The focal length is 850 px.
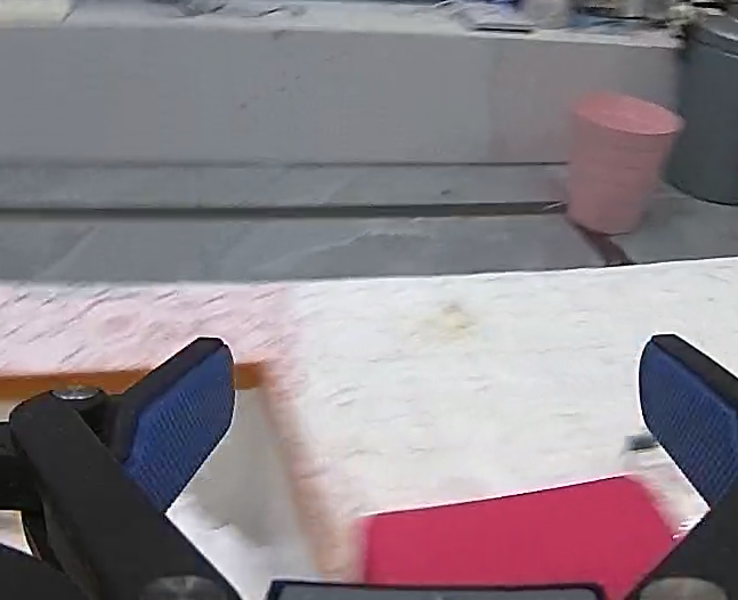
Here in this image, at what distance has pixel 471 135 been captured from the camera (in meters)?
1.78

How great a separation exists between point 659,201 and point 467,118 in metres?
0.45

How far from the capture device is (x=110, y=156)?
5.407 ft

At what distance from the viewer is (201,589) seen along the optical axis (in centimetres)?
6.8

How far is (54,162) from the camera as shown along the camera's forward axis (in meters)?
1.63

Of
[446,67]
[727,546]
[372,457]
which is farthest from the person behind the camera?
[446,67]

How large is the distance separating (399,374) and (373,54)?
47.90 inches

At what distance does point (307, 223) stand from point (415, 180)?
0.29m

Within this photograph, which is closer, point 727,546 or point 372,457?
point 727,546

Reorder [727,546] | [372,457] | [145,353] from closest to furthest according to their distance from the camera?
1. [727,546]
2. [372,457]
3. [145,353]

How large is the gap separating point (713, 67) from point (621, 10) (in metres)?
0.30

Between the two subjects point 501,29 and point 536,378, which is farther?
point 501,29

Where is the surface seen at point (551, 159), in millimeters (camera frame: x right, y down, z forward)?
(403, -307, 1843)

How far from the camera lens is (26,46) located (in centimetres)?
149.4

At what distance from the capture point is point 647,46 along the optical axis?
1740 millimetres

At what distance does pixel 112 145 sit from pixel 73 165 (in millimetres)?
92

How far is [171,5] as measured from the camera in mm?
1627

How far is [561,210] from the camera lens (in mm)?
1663

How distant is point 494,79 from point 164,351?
1.33 m

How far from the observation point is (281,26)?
1.59 metres

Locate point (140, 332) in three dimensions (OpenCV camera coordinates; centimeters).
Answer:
(-15.1, 2.5, 55.8)

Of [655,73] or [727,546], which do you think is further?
[655,73]

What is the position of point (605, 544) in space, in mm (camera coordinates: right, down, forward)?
(81, 89, 287)
